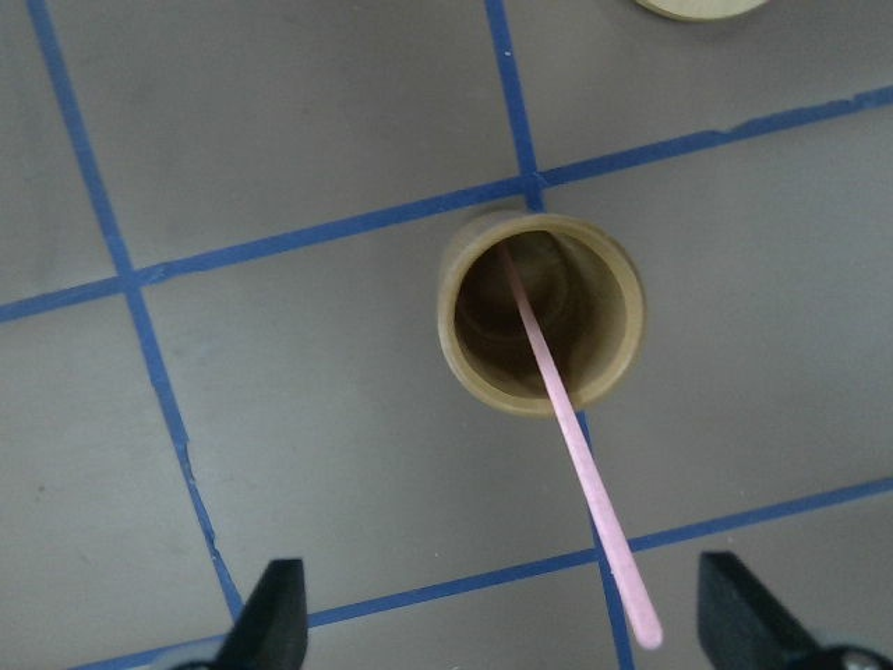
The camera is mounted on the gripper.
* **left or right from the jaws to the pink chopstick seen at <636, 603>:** right
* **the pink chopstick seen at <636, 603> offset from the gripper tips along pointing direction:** 3 centimetres
